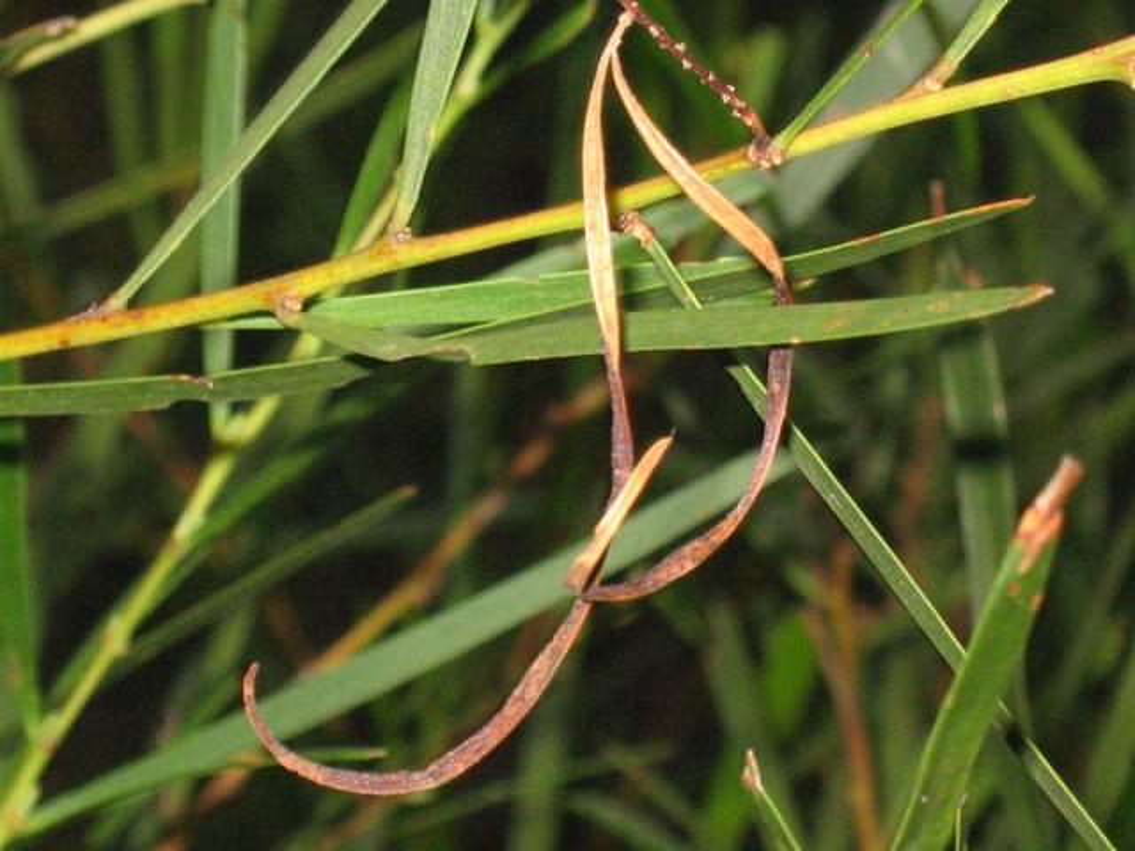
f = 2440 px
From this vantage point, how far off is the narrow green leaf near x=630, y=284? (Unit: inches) Its depth is about 10.1 in.
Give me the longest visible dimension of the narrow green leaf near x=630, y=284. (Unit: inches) It comes to about 3.3 in.
